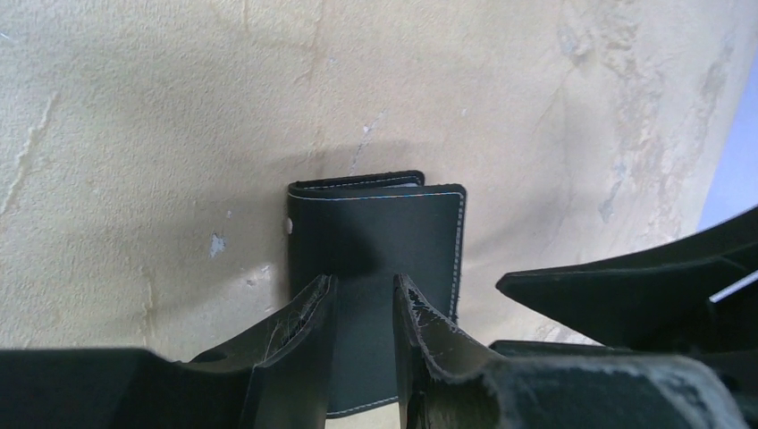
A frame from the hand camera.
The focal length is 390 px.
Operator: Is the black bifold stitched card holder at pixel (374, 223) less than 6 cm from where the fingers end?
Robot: yes
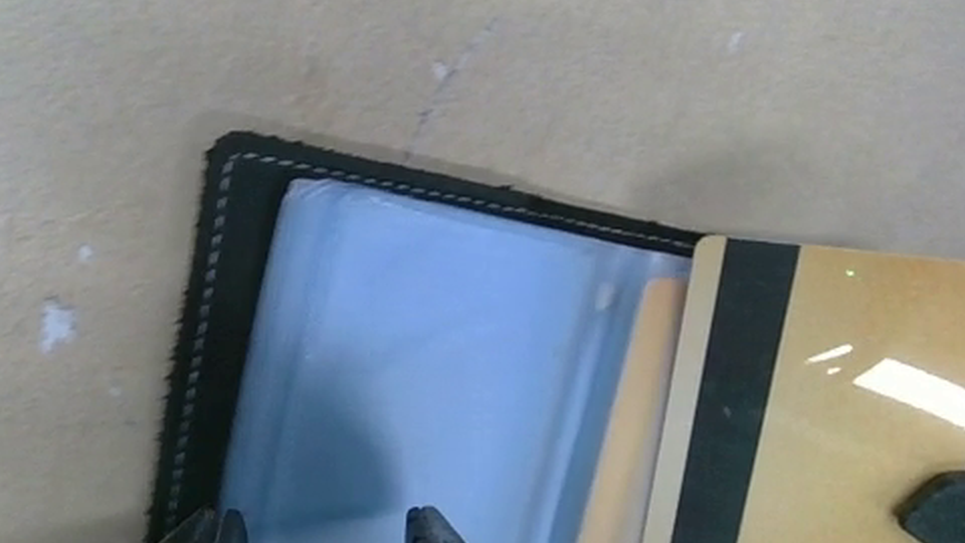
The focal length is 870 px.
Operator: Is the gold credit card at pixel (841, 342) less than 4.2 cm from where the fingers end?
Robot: no
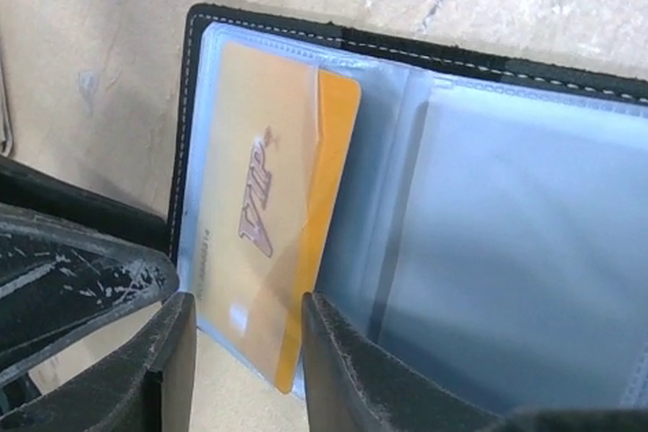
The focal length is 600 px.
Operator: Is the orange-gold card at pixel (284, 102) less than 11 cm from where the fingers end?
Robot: yes
